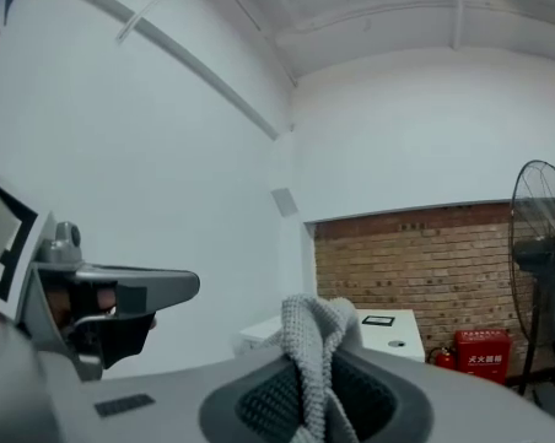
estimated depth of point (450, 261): 90.7 cm
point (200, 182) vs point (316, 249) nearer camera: point (200, 182)
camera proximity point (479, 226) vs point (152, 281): point (152, 281)
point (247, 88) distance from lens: 126.3 cm
